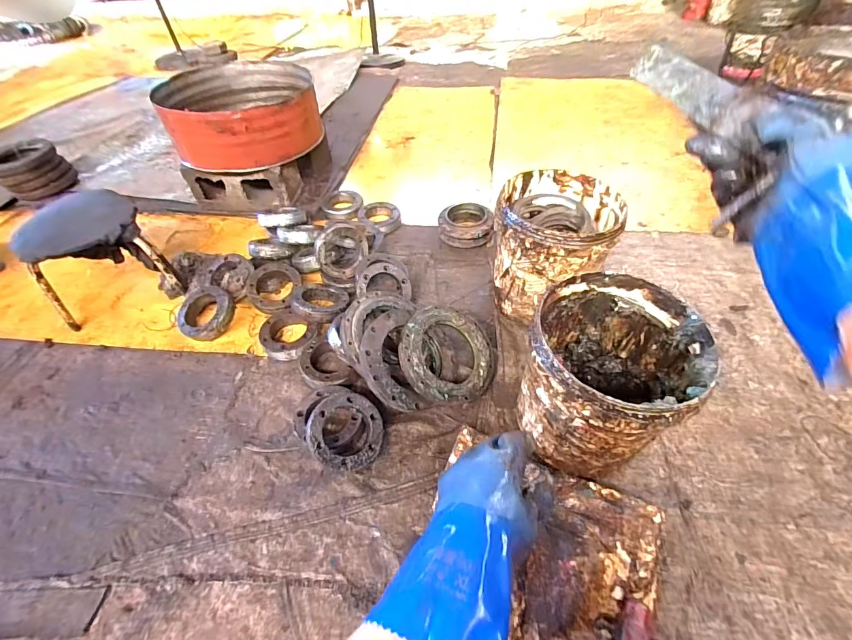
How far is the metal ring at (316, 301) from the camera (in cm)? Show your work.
Edges: (290, 298), (346, 307)
Real span ≈ 16.9 cm
Span in the image = √((346 − 290)² + (307 − 298)²) = 57 px
Focal length ≈ 390 px
Distance = focal length × real span / span in the image = 390 × 16.9 / 57 = 115.6 cm
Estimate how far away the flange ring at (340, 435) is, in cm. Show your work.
Edges: (346, 390), (346, 471)
Real span ≈ 18.3 cm
Span in the image = 471 − 390 = 81 px
Distance = focal length × real span / span in the image = 390 × 18.3 / 81 = 88.1 cm
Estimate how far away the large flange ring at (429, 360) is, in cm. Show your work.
Edges: (398, 355), (493, 356)
Real span ≈ 23.8 cm
Span in the image = √((493 − 398)² + (356 − 355)²) = 95 px
Distance = focal length × real span / span in the image = 390 × 23.8 / 95 = 97.7 cm
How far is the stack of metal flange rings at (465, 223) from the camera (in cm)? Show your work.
Edges: (437, 224), (493, 224)
Real span ≈ 19.9 cm
Span in the image = 493 − 437 = 56 px
Distance = focal length × real span / span in the image = 390 × 19.9 / 56 = 138.6 cm
